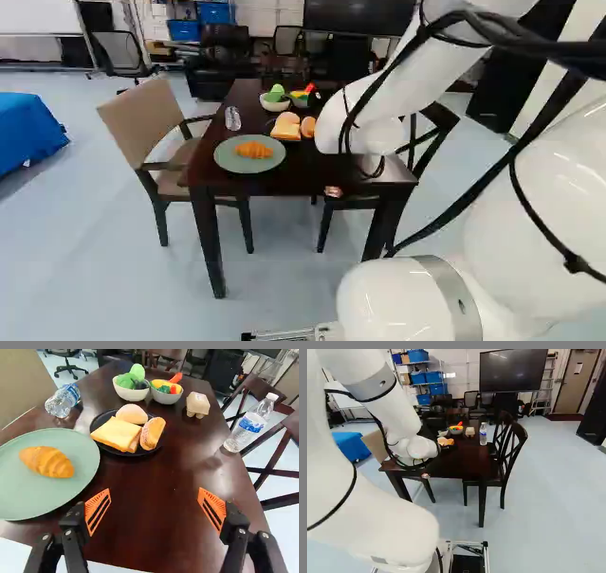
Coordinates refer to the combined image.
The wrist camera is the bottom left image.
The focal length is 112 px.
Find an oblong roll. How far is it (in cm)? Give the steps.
Pixel: (153, 433)
Edges: (142, 428), (160, 437)
Size in the image = sqrt((160 - 142)^2 + (437 - 428)^2) = 20 px
Physical size ≈ 6.0 cm
Distance from the camera = focal length * physical size / size in the image = 112 * 6.0 / 20 = 33.6 cm
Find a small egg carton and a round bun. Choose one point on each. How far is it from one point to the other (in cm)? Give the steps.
Small egg carton: at (197, 404), depth ≈ 48.5 cm
Round bun: at (132, 413), depth ≈ 38.6 cm
Difference across the image ≈ 27.7 cm
Depth difference = 48.5 - 38.6 = 9.9 cm
Straight-line distance = sqrt(difference across the image^2 + depth difference^2) = sqrt(27.7^2 + 9.9^2) = 29.4 cm
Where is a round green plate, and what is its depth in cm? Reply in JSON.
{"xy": [79, 445], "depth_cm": 31.6}
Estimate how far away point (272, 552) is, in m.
0.085
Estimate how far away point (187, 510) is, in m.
0.265
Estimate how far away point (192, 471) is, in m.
0.336
